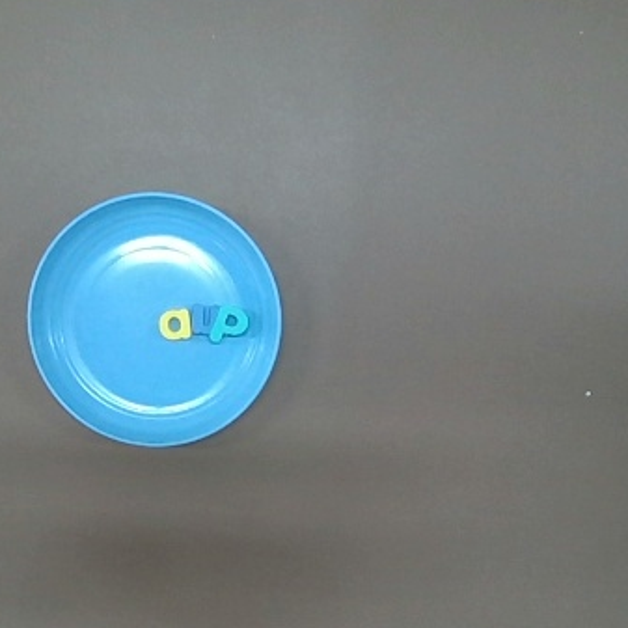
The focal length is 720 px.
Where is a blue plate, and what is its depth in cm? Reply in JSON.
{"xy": [153, 304], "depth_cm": 57.9}
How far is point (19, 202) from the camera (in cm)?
56.8
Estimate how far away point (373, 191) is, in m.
0.57
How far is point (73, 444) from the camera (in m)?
0.60
